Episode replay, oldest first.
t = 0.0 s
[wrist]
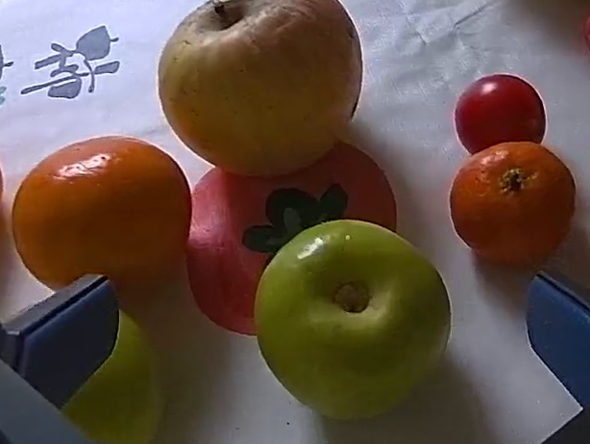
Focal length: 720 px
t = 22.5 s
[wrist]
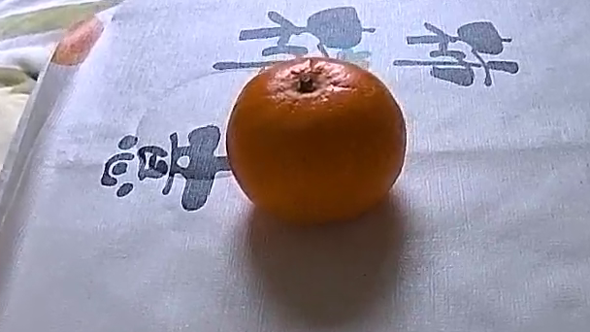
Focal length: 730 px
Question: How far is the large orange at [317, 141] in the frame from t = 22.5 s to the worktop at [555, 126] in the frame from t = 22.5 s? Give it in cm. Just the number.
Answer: 10

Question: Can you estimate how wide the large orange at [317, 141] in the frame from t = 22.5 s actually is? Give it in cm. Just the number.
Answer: 6

